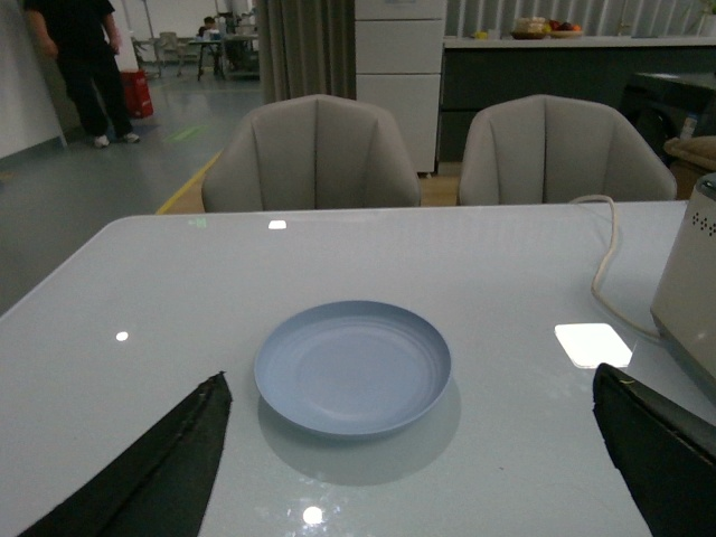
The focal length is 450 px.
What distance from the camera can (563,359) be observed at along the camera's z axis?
478 mm

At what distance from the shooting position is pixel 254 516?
335 mm

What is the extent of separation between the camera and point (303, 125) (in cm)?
101.8

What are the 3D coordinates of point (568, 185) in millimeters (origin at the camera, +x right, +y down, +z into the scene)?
(486, -206, 1025)

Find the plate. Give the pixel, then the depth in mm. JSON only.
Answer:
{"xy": [352, 365], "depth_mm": 472}

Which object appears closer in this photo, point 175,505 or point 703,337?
point 175,505

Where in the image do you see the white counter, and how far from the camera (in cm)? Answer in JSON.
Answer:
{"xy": [503, 281], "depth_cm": 62.2}

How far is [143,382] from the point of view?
1.511 feet

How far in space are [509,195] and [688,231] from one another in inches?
23.25

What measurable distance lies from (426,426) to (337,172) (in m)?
0.731

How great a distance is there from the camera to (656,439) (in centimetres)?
8.0

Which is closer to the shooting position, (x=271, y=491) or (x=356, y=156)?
(x=271, y=491)

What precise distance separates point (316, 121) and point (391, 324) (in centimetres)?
66.1

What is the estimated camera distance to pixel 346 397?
1.416 feet

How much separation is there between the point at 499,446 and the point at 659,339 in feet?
0.860

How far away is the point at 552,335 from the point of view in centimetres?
51.4

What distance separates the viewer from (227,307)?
22.75 inches

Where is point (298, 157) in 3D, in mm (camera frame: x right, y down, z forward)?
(-137, -270, 1028)

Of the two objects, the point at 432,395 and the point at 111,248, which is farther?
the point at 111,248
